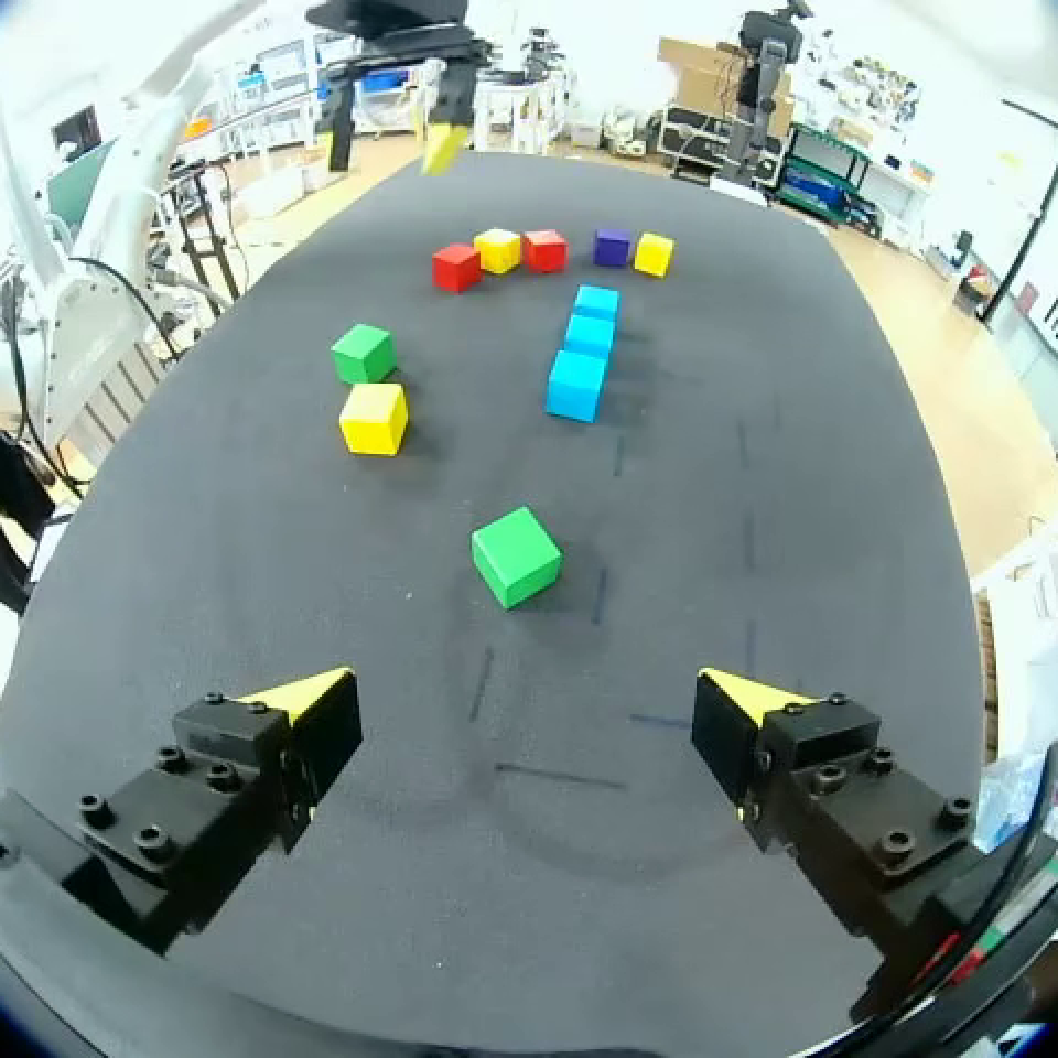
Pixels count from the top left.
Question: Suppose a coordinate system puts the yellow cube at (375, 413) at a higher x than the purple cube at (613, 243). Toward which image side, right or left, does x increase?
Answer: left

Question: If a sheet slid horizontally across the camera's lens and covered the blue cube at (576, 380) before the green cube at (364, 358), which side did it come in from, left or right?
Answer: right

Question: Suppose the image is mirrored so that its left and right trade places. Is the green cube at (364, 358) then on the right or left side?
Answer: right

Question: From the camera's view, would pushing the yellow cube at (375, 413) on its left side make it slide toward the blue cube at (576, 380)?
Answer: yes

